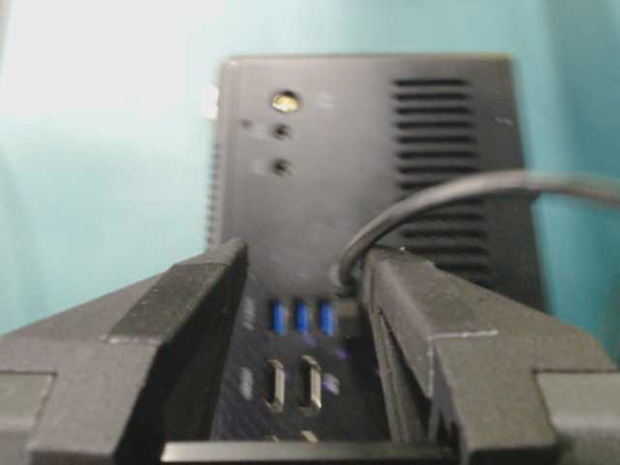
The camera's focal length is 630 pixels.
> Estimate the camera's range to the point at <351, 165>.
A: 11.1 centimeters
B: 16.2 centimeters
C: 23.7 centimeters
D: 7.6 centimeters
C
> What is the distance between the camera and the point at <71, 211>?
A: 191.3 centimeters
B: 91.9 centimeters
C: 44.2 centimeters
C
> I'd like the distance from the camera to the point at <561, 220>.
A: 65.6 centimeters
B: 41.7 centimeters
B
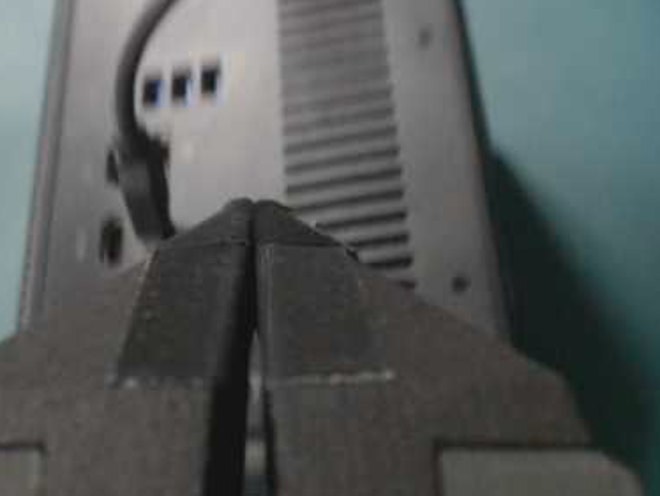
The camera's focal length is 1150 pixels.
> Estimate the camera's range to the point at <519, 157>.
A: 114.3 centimeters
B: 51.0 centimeters
C: 76.3 centimeters
B
> What is the distance between the camera and the point at <57, 281>?
A: 14.0 centimeters
B: 41.8 centimeters
C: 29.0 centimeters
D: 20.2 centimeters
C
> I'd like the distance from the camera to the point at <244, 78>.
A: 14.6 centimeters
B: 31.3 centimeters
B
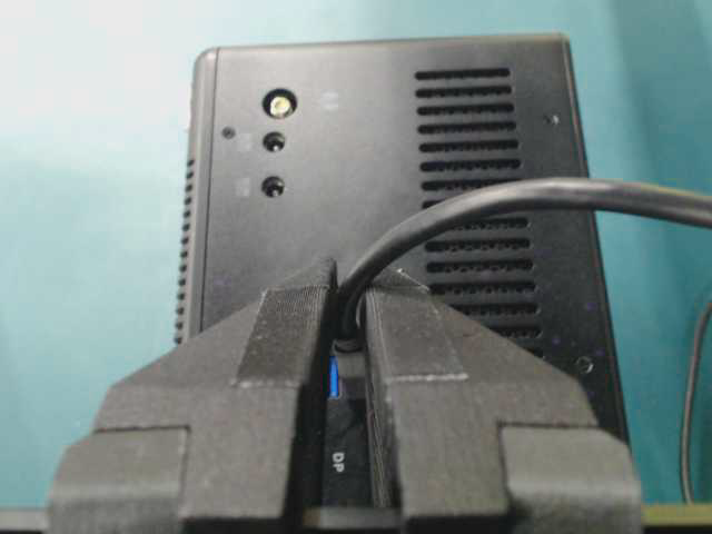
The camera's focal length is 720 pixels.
> Estimate the camera's range to the point at <472, 99>.
A: 21.1 centimeters
B: 38.2 centimeters
A
> What is the distance between the camera and the point at <23, 126>?
A: 64.0 centimeters
B: 27.9 centimeters
C: 42.2 centimeters
D: 97.0 centimeters
C
> I'd like the distance from the camera to the point at <506, 174>.
A: 20.5 centimeters
B: 181.0 centimeters
C: 42.3 centimeters
D: 87.5 centimeters
A
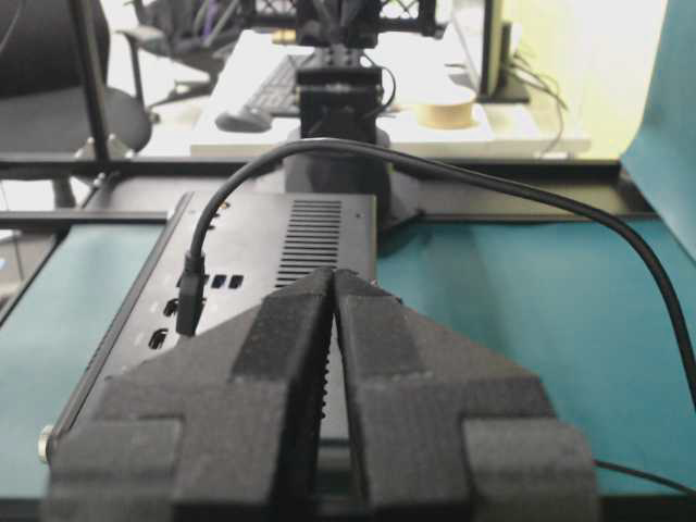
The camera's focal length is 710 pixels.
> Estimate the camera's range to the point at <473, 119>.
A: 67.9 centimeters
B: 114.0 centimeters
C: 40.5 centimeters
B
> What is the distance between the camera and the point at <493, 309>?
A: 43.8 centimeters
B: 28.7 centimeters
C: 66.7 centimeters
D: 18.9 centimeters
C
> I'd like the distance from the camera to the point at <25, 338>.
A: 59.9 centimeters
B: 42.3 centimeters
C: 84.9 centimeters
A
